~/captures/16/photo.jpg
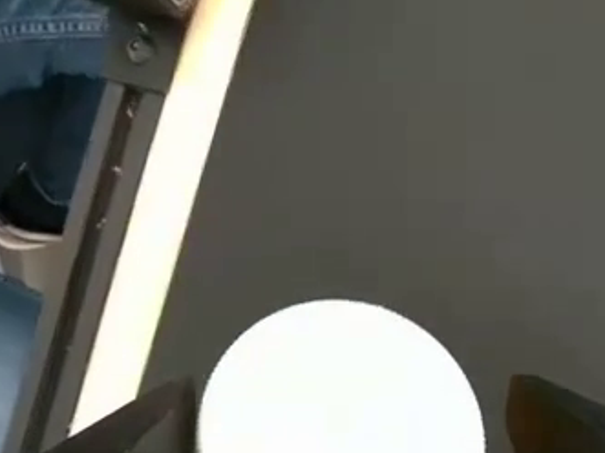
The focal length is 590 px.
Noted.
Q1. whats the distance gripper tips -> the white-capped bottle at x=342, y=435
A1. ~0.6 in

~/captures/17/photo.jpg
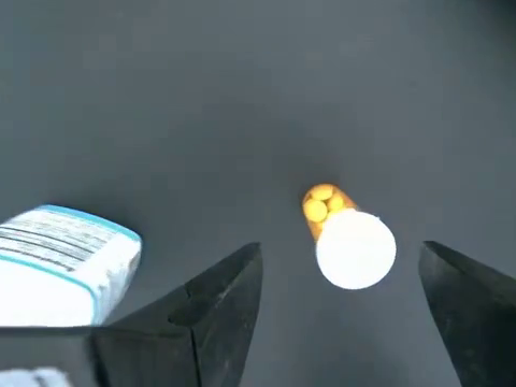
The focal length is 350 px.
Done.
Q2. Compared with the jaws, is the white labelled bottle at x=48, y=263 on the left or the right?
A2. left

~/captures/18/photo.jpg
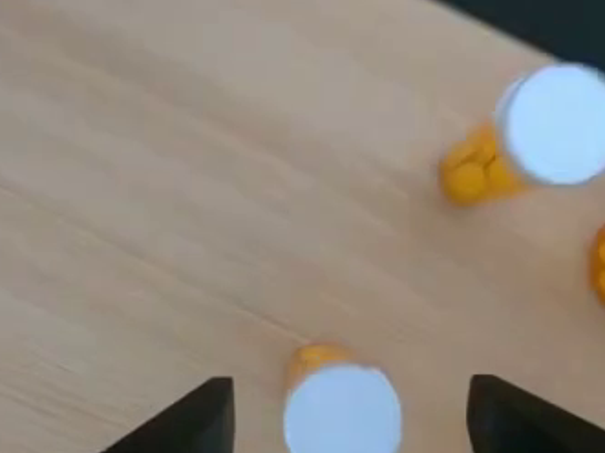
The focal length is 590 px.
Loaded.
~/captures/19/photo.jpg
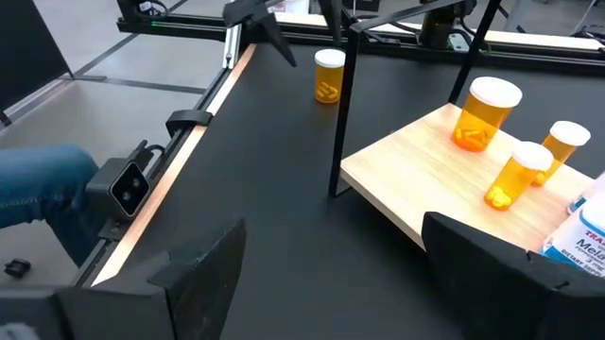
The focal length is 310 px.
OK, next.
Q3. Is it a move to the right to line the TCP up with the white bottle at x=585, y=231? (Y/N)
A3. Y

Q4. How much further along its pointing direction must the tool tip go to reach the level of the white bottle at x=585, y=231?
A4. ~3.1 in

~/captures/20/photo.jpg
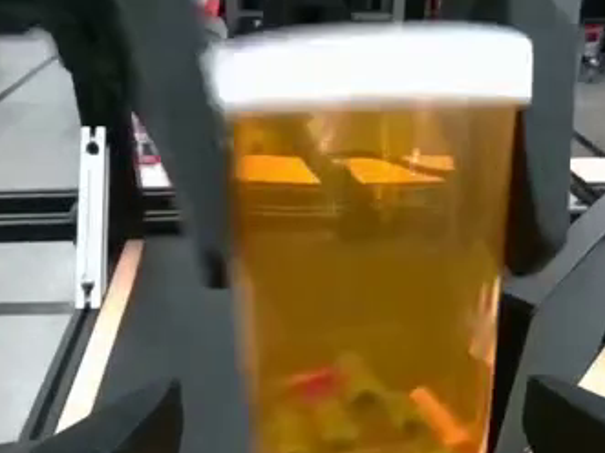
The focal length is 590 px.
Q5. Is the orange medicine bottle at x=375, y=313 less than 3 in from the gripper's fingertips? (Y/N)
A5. Y

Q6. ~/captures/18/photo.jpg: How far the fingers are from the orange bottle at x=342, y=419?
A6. ~0.9 in

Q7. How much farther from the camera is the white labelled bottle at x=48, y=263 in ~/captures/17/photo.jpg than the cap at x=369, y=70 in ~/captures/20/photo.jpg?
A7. 1.9 in

